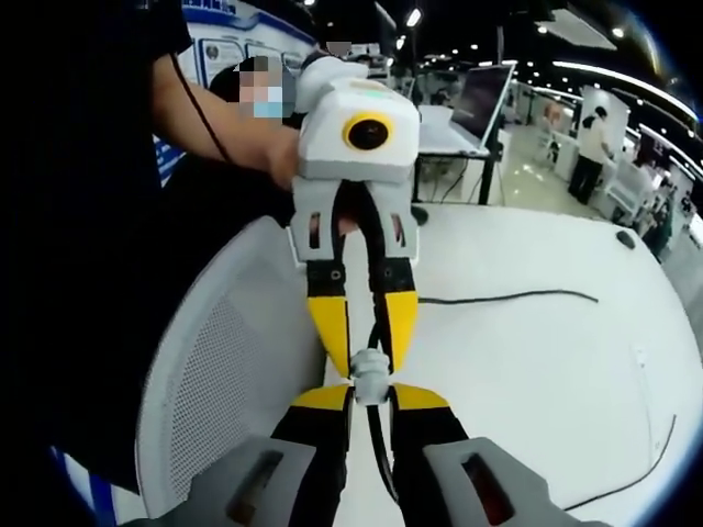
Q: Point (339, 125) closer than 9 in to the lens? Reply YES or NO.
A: YES
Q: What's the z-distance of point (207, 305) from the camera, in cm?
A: 20.9 cm
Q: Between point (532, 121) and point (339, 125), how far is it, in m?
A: 5.877 m
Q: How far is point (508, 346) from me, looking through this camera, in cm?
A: 27.2 cm
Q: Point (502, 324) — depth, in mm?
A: 299 mm
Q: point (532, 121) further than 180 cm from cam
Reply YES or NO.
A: YES
